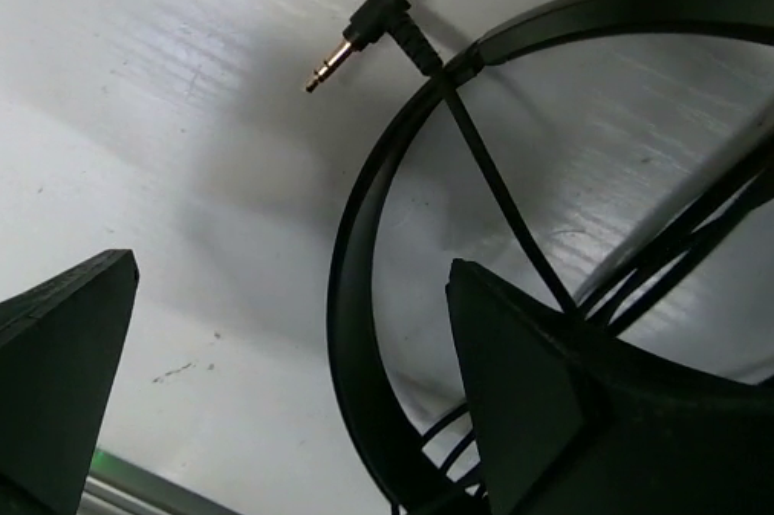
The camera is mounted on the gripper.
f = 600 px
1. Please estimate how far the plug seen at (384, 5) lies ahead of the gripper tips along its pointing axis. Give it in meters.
0.031 meters
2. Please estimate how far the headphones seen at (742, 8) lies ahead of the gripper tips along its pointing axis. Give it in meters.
0.018 meters
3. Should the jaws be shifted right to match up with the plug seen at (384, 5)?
yes
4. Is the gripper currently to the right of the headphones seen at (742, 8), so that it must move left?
no
